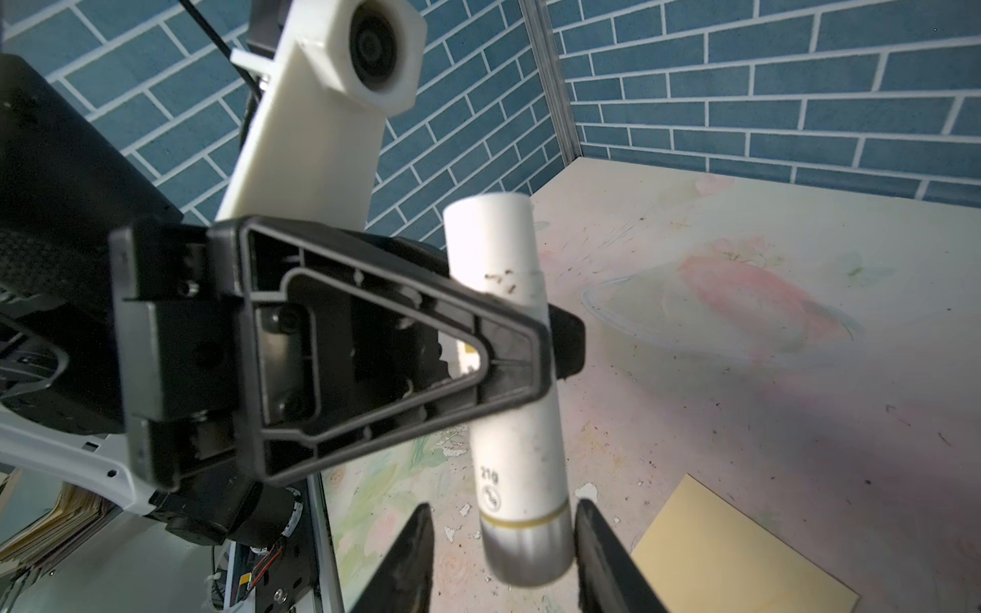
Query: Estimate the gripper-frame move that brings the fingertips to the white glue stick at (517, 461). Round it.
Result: right: 0.01 m, up: 0.02 m, back: 0.00 m
